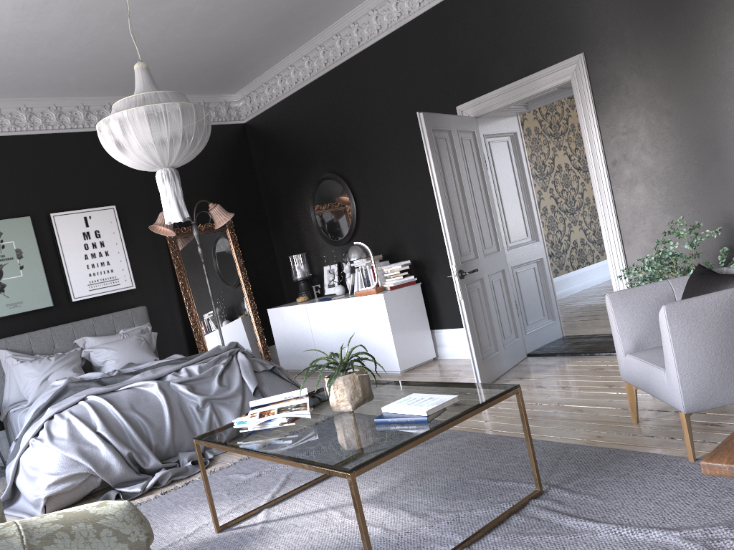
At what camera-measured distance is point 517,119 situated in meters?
6.53

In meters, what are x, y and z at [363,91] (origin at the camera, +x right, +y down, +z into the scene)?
(-0.04, -2.21, 7.16)

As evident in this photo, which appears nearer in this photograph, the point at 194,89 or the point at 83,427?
the point at 83,427

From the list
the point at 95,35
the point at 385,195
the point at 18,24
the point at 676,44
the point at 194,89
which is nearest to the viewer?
the point at 676,44

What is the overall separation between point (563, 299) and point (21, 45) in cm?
745

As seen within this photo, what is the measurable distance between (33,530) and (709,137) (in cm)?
479

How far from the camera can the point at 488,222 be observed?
596 cm

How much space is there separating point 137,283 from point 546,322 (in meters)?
4.95

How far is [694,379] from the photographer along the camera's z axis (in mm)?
3033

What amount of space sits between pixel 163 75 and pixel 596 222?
22.9 feet

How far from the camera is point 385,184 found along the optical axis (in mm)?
7195

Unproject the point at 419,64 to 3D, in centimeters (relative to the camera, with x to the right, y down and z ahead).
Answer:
(53, -226, 645)

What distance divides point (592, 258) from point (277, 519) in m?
8.07

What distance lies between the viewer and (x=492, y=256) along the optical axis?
19.4 ft

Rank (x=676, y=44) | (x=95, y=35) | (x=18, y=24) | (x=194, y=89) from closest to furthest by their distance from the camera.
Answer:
1. (x=676, y=44)
2. (x=18, y=24)
3. (x=95, y=35)
4. (x=194, y=89)

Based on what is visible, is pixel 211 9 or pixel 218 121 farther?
pixel 218 121

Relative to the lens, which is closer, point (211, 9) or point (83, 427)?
point (83, 427)

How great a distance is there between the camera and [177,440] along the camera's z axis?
5150mm

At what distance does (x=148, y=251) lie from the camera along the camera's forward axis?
8086 millimetres

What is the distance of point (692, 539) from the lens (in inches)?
95.9

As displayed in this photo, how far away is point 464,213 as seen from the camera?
561 cm

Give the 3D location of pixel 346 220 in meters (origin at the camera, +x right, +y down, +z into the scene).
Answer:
(-0.25, -0.82, 7.82)

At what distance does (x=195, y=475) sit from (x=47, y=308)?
3.61 m
